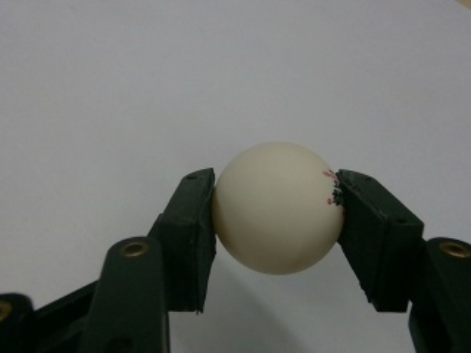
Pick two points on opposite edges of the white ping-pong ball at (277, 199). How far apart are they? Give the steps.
Real span ≈ 3.6 cm
Endpoints: (277, 143), (277, 272)
Apparent span = 272 - 143 = 129 px
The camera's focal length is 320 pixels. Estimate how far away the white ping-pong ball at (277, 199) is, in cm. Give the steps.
Depth = focal length * real span / apparent span = 320 * 3.6 / 129 = 8.9 cm
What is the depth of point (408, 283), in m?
0.074
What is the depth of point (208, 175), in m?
0.100
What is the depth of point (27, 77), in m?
0.186
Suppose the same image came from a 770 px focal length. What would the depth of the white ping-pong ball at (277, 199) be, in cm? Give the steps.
Depth = focal length * real span / apparent span = 770 * 3.6 / 129 = 21.5 cm
